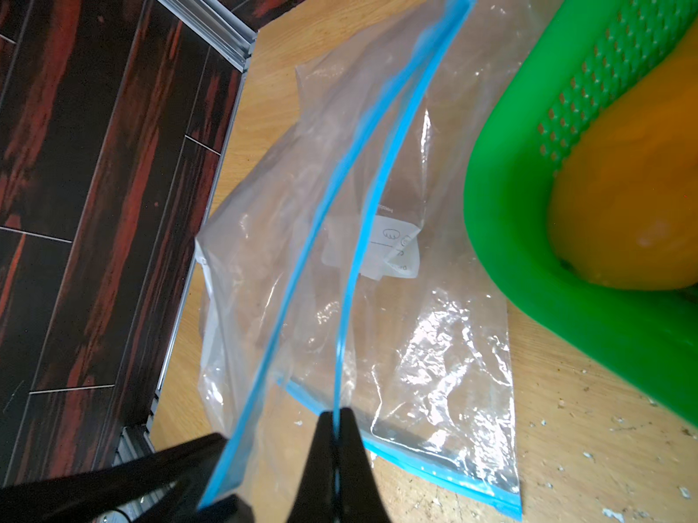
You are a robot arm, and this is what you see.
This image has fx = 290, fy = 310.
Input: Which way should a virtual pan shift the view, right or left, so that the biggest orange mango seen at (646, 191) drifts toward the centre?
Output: Right.
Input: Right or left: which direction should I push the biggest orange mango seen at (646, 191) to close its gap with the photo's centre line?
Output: Left.
